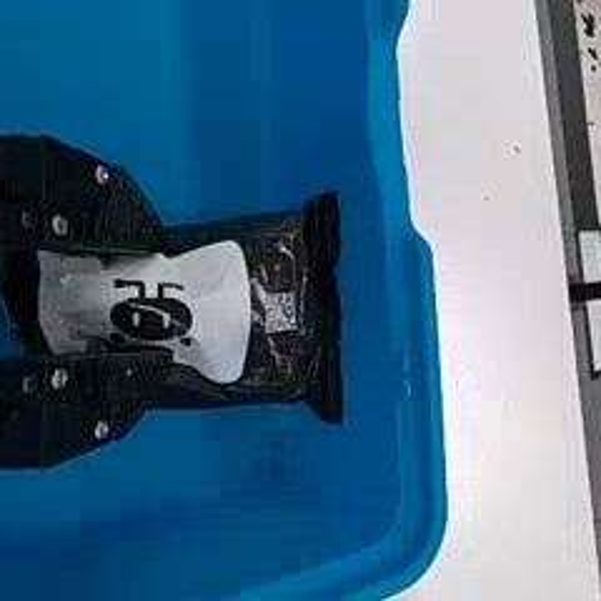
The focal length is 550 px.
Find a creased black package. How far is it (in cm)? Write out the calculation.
Location: (226, 299)
Edges: (12, 312), (340, 307)
Span in pixels = sqrt((340 - 12)^2 + (312 - 307)^2) = 328 px
Actual span: about 10.4 cm
Depth = focal length * actual span / span in pixels = 550 * 10.4 / 328 = 17.4 cm
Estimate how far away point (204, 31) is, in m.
0.232
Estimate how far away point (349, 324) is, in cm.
20.7
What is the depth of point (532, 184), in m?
0.332
